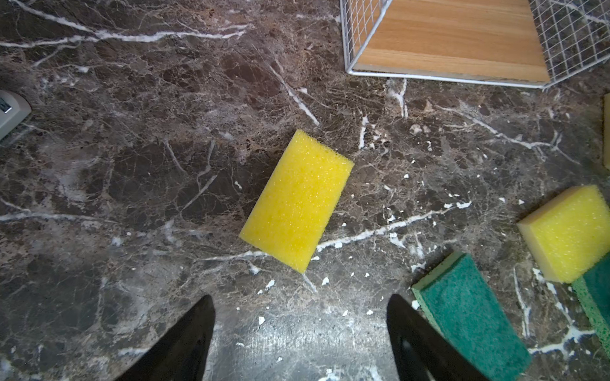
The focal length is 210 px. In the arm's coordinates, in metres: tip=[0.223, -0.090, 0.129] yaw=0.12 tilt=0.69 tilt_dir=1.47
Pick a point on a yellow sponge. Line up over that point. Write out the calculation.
Yellow sponge: pixel (297, 201)
Where the gripper would land: (274, 265)
Gap right in the image ≈ 0.019 m
Gap up in the image ≈ 0.057 m
Image right, in the arm's axes = (cos(yaw), sin(yaw)) = (cos(0.12), sin(0.12)) = (0.993, 0.120)
Image up, in the arm's axes = (-sin(yaw), cos(yaw)) = (-0.120, 0.993)
Move = gap right · image right + gap up · image up = 0.019 · (0.993, 0.120) + 0.057 · (-0.120, 0.993) = (0.012, 0.059) m
New position = tip + move = (0.223, -0.090) + (0.012, 0.059) = (0.235, -0.031) m
Length of the move = √(0.012² + 0.059²) = 0.060 m
Lined up before moving (within 0.02 m)? 0.060 ≥ 0.02, so no
